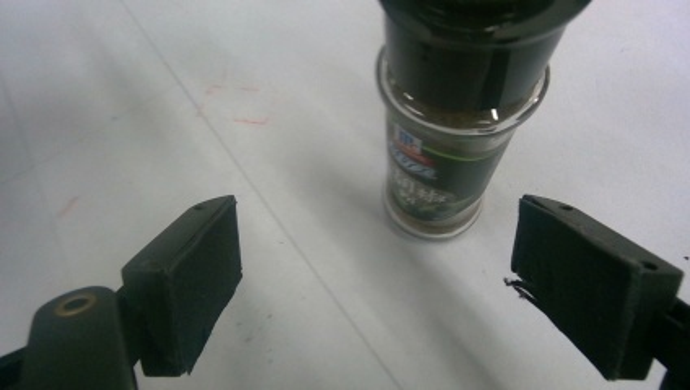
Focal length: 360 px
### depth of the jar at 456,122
The depth is 8.2 centimeters.

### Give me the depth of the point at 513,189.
15.5 centimeters, roughly.

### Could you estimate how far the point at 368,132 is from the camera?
About 17.8 centimeters from the camera.

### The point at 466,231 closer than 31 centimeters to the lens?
yep

